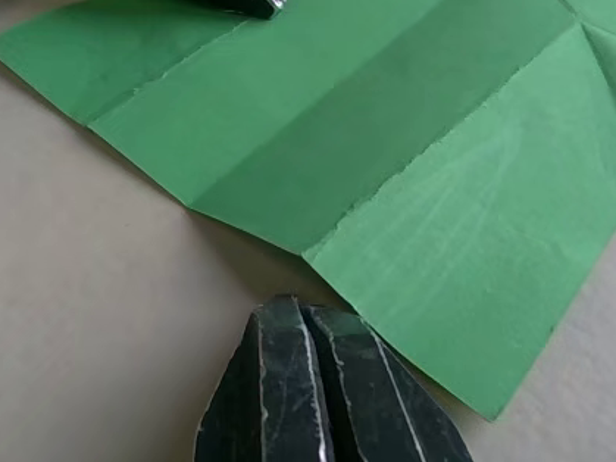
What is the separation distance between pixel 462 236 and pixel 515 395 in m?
0.030

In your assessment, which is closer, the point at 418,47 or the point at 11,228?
the point at 11,228

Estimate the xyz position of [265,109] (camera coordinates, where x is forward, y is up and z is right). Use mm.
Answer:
(135, 28, -10)

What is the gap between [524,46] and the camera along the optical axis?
14.6 centimetres

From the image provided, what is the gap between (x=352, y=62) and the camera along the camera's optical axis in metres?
0.146

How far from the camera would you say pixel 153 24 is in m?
0.153

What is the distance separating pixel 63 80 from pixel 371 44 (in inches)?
3.09

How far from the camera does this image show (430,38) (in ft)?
0.493

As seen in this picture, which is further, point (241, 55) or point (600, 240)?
point (241, 55)

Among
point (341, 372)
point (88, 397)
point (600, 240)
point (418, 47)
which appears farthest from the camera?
point (418, 47)

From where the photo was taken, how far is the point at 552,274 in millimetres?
109

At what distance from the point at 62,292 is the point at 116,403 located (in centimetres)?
2.6

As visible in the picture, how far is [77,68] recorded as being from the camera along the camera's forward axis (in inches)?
5.59

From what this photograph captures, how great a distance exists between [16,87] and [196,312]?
7.9 centimetres

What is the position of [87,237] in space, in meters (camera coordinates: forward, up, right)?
(0.115, -0.001, -0.046)

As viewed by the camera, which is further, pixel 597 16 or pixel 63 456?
pixel 597 16

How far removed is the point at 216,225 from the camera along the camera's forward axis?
11.7 centimetres

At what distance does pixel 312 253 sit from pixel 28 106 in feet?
0.270

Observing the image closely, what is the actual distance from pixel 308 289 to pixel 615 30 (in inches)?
4.41

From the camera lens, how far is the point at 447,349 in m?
0.097

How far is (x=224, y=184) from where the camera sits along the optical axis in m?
0.120

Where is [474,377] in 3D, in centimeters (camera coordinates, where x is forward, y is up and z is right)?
(9.4, -2.4, 2.7)

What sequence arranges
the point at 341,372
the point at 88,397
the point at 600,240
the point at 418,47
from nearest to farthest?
the point at 341,372
the point at 88,397
the point at 600,240
the point at 418,47
